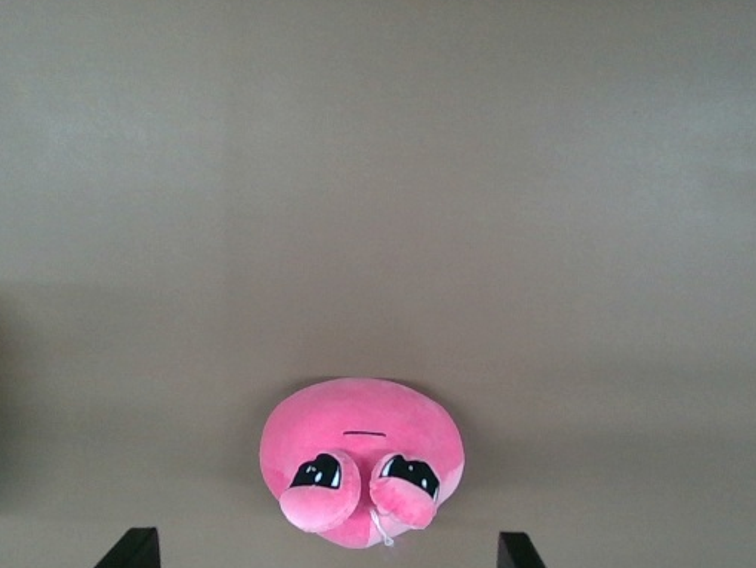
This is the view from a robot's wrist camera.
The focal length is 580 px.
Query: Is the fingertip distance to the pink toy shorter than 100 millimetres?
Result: No.
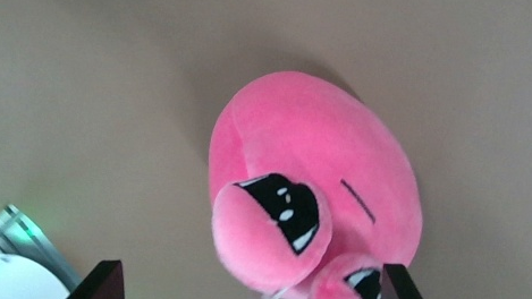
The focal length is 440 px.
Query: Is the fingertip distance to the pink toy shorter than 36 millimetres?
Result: No.
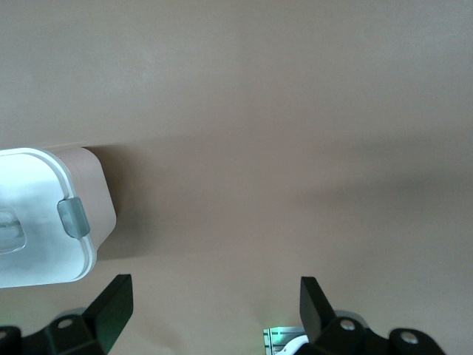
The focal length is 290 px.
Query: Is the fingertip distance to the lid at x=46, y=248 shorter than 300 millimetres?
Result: No.
